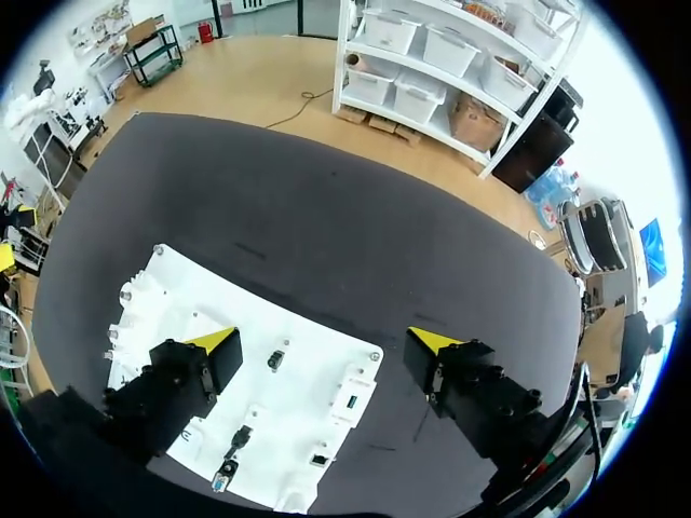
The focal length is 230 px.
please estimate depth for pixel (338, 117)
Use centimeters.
128.3 centimeters.
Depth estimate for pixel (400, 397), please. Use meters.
0.202 meters.
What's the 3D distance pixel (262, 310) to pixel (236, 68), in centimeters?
238.7 centimeters.
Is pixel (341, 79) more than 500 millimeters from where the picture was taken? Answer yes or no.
Yes.
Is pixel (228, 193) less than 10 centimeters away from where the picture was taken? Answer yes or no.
No.
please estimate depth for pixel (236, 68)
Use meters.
1.512 meters.
